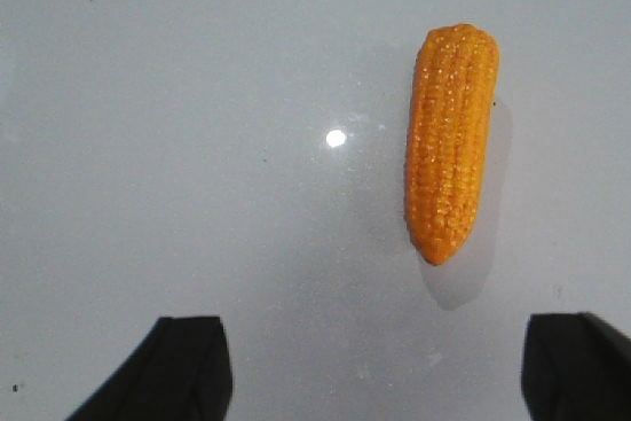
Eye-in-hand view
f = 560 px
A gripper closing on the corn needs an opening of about 3.9 cm.
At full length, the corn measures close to 13.2 cm.
